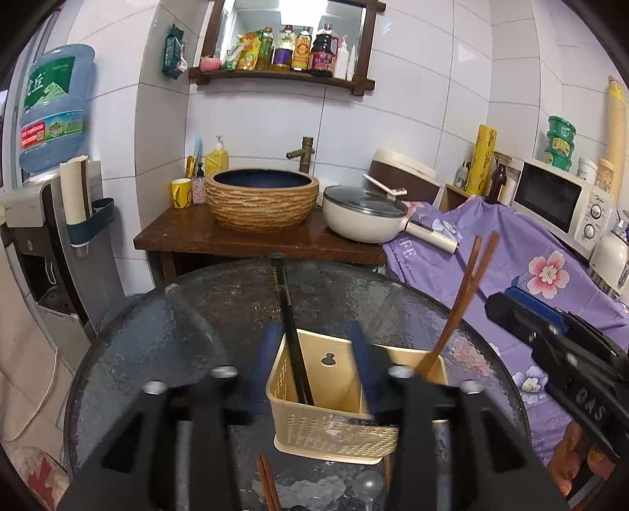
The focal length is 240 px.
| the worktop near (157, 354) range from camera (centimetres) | 31 |
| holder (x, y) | (334, 425) |
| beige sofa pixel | not in frame |
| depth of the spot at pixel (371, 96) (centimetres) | 85 |
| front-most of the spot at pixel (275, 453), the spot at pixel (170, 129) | spot at pixel (275, 453) |
